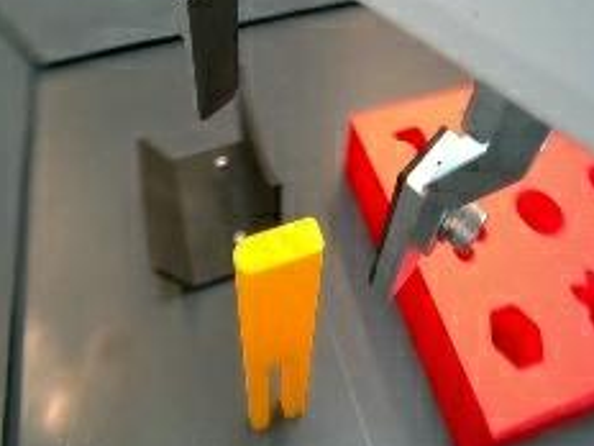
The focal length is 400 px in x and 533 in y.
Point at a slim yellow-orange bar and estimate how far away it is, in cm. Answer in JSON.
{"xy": [277, 270], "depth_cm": 17.5}
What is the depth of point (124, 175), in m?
0.408
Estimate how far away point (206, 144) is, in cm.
42.6
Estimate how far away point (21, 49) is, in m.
0.479
